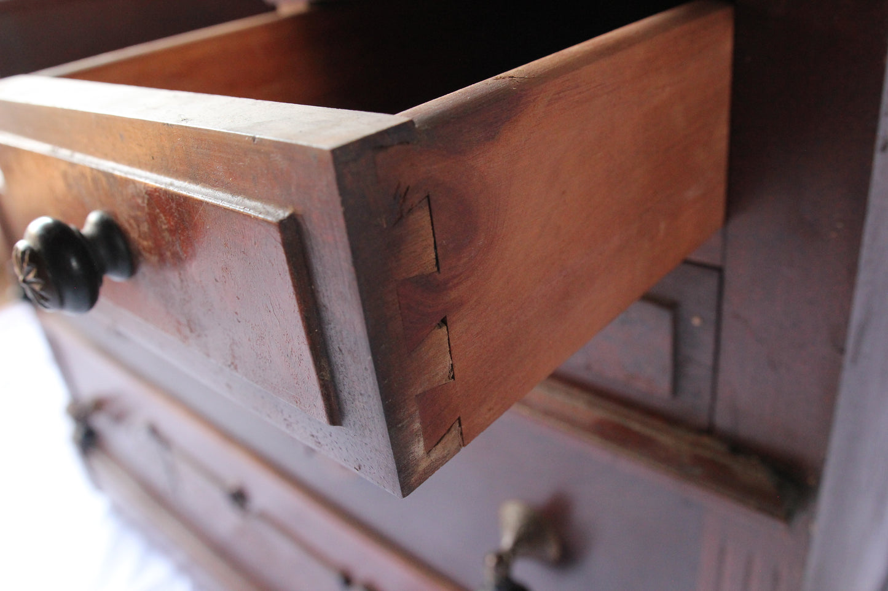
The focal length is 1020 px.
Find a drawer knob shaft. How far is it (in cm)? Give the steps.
Position in the image: (70, 261)
Edge pixels: (16, 275), (128, 246)
Apparent size = √((128 − 16)² + (275 − 246)²) = 116 px
Physical size ≈ 3.8 cm
Distance from the camera = focal length × physical size / apparent size = 1020 × 3.8 / 116 = 33.4 cm
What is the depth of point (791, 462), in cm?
44.0
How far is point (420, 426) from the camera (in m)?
0.297
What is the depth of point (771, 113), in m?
0.392
